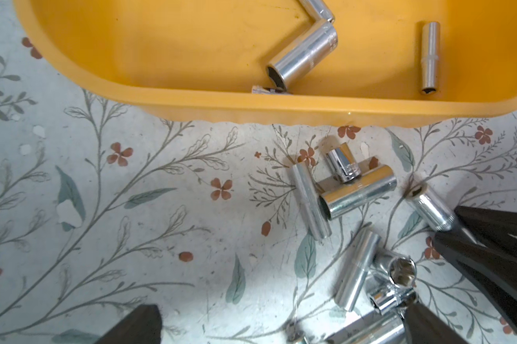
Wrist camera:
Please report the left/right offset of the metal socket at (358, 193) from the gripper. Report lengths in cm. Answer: 4.2 cm to the right
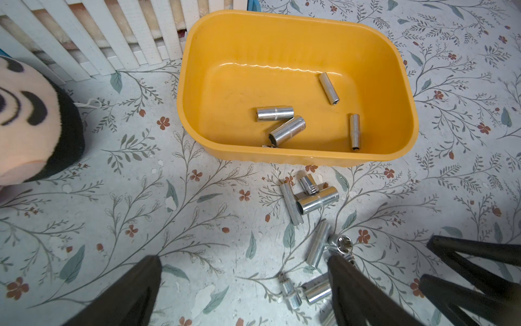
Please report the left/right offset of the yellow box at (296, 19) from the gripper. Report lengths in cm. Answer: 5.6 cm to the right
